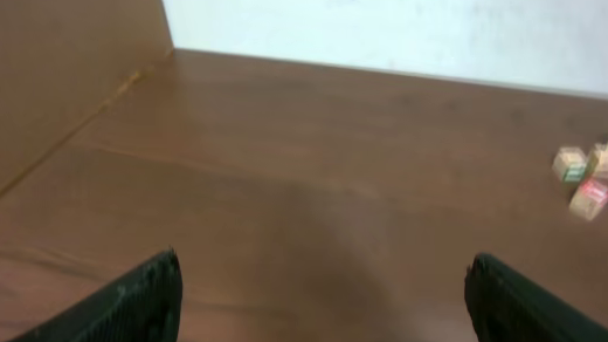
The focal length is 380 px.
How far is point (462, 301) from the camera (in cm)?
39.9
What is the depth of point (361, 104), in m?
0.684
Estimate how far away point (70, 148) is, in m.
0.594
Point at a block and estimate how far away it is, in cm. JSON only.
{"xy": [592, 197], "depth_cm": 47.8}
